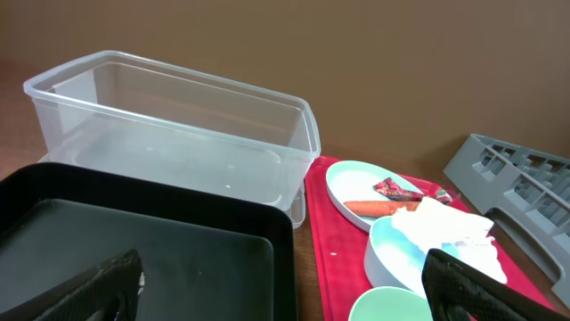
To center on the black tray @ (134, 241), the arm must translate left.
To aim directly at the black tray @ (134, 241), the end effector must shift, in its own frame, down.
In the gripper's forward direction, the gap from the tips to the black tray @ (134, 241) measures 0.147 m.
